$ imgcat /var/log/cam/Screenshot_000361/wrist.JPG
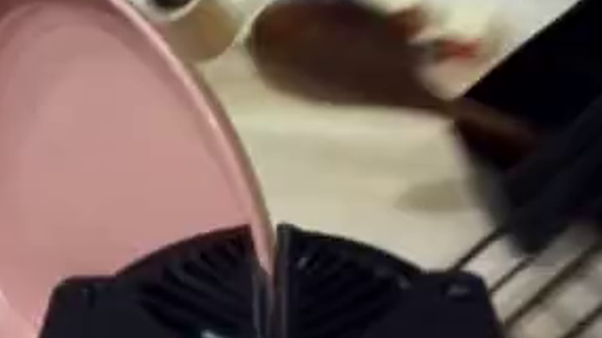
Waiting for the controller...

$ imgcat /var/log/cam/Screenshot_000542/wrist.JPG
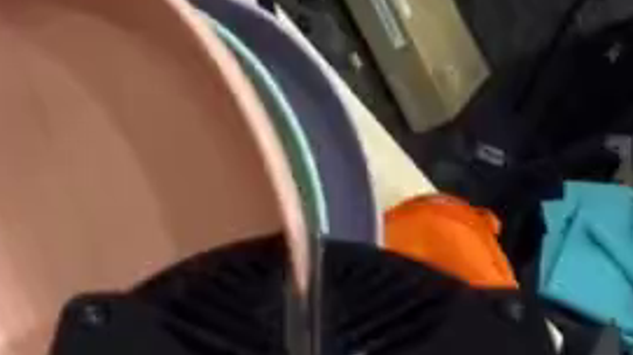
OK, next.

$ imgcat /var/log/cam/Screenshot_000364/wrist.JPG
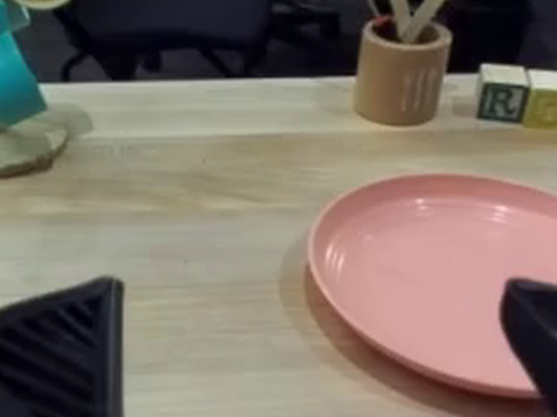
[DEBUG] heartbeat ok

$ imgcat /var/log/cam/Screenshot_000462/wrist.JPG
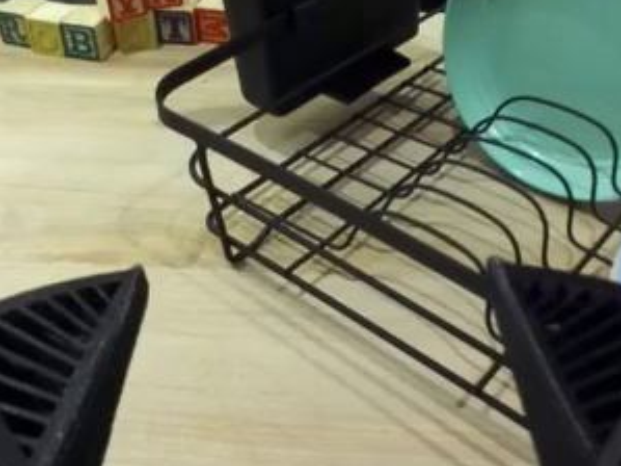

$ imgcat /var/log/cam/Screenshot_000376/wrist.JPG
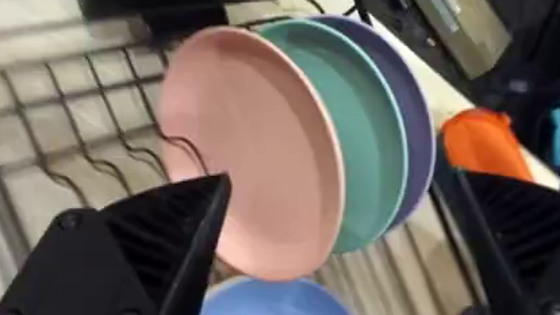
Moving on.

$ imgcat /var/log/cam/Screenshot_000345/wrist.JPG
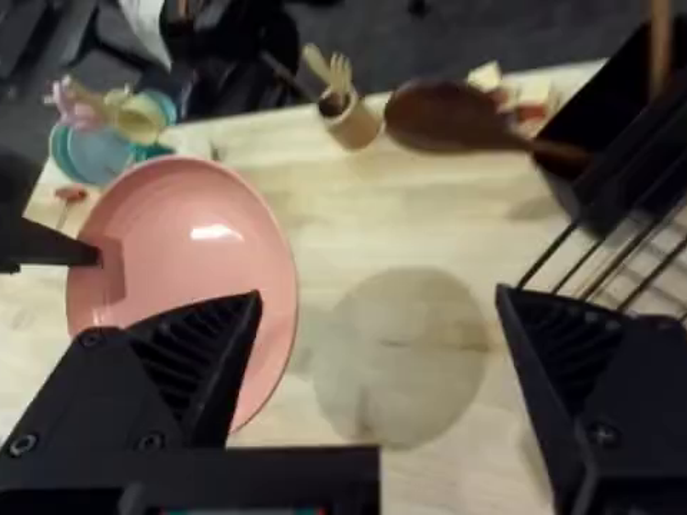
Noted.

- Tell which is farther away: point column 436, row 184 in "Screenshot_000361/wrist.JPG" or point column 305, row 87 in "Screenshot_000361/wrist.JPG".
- point column 436, row 184 in "Screenshot_000361/wrist.JPG"
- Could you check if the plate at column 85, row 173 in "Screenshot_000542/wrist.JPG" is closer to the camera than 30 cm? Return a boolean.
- true
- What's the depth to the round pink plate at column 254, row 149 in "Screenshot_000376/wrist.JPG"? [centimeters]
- 35.4 cm
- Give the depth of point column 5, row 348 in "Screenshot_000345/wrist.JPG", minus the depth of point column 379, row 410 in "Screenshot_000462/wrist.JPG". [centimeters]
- 52.5 cm
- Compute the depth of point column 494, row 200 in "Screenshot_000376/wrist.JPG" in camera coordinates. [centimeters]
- 16.8 cm
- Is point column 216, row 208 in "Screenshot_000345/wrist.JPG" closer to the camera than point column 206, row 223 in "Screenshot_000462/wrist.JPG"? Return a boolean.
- true
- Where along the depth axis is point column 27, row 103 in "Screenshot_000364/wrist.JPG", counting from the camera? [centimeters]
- 50.6 cm
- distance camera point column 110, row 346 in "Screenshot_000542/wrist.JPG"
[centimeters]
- 15.2 cm
